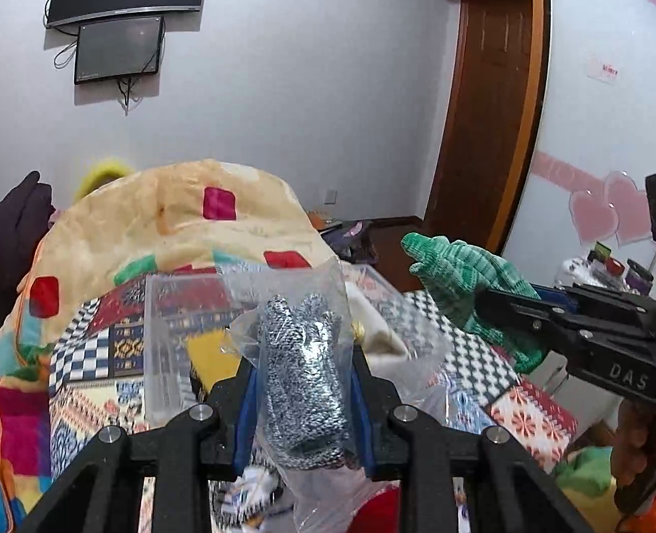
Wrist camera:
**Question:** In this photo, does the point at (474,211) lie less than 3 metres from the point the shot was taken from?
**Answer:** yes

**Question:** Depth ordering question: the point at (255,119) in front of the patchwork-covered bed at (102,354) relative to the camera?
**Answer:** no

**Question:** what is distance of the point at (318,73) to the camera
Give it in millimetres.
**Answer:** It's 1469 millimetres away.

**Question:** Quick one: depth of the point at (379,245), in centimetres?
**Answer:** Roughly 203.6 centimetres from the viewpoint.

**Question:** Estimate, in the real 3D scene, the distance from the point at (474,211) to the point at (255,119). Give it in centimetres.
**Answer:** It comes to 152.5 centimetres.

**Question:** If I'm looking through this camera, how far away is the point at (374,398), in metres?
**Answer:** I'd say 0.086 metres.

